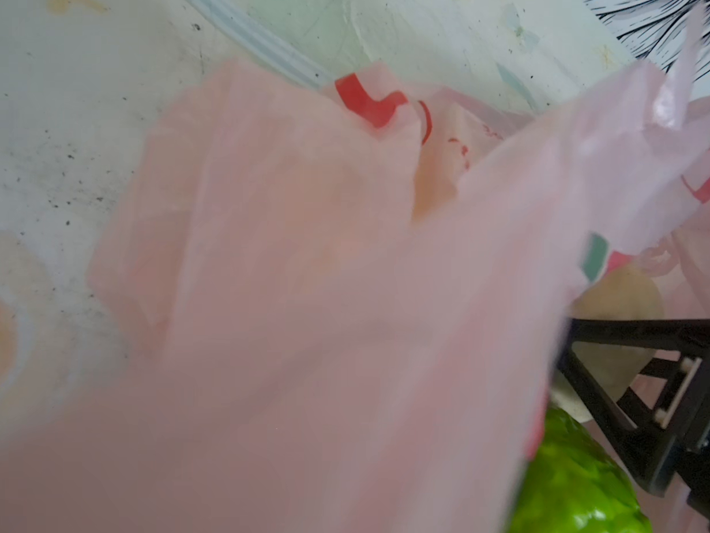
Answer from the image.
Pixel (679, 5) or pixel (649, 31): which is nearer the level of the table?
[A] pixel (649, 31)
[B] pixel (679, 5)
[A]
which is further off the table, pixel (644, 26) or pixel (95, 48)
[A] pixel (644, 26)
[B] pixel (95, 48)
[A]
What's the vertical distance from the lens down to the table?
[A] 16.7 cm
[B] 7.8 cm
[A]
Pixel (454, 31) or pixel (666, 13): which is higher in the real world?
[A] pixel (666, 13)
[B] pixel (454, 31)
[A]
